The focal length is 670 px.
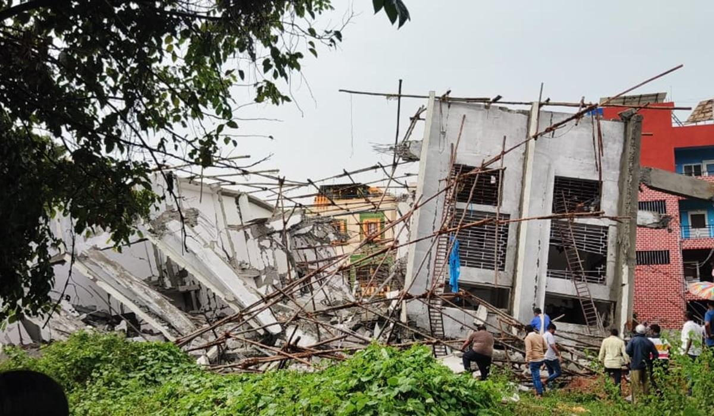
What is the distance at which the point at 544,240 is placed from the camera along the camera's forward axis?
1681cm

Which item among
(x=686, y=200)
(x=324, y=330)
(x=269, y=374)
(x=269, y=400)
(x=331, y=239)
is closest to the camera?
(x=269, y=400)

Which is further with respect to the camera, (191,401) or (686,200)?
(686,200)

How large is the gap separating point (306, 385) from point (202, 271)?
32.8 feet

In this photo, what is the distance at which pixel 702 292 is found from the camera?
1465 centimetres

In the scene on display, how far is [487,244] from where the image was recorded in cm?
1708

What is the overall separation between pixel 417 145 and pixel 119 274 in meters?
8.47

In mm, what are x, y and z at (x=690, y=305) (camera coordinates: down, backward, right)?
(4101, -28203, 14058)

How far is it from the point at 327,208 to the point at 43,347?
56.8 ft

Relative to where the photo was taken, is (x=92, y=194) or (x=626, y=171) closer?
(x=92, y=194)

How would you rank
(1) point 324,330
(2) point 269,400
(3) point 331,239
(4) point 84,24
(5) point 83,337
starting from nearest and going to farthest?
(4) point 84,24, (2) point 269,400, (5) point 83,337, (1) point 324,330, (3) point 331,239

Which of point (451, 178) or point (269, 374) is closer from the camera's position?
point (269, 374)

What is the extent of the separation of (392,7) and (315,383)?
5348 mm

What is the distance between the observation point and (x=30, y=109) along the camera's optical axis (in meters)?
5.62

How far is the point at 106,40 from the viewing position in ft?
18.5

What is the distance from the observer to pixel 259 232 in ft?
67.3

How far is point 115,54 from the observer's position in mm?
5773

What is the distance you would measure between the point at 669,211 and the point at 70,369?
27.4 metres

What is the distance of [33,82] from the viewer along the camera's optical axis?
5543 millimetres

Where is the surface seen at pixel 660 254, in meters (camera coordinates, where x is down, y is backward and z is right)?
(2.11, -30.58, 13.88)

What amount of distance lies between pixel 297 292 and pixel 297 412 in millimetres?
13392

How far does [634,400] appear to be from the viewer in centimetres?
948

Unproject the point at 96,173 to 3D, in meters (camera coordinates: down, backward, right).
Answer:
(-0.31, -6.14, -2.40)
